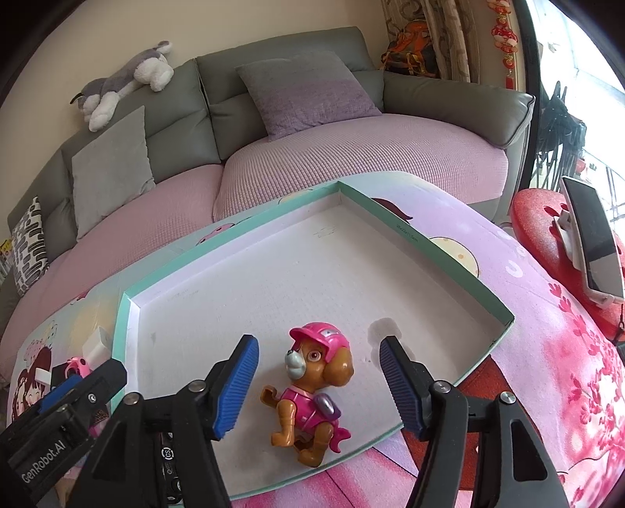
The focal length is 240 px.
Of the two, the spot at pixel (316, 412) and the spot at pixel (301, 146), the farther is the spot at pixel (301, 146).
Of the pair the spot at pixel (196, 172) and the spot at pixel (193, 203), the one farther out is the spot at pixel (196, 172).
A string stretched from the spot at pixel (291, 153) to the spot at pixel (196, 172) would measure 39.6 cm.
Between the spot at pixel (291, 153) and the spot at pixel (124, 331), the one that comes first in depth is the spot at pixel (124, 331).
